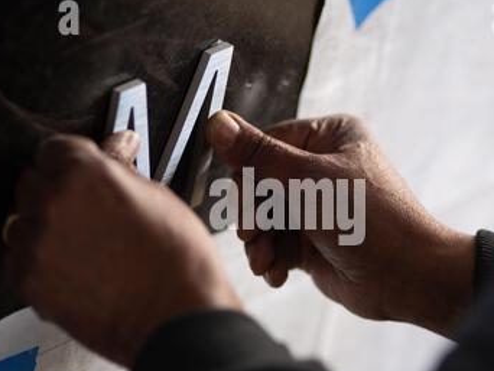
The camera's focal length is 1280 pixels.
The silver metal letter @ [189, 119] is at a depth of 786 mm.
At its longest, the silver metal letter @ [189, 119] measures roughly 100 mm.
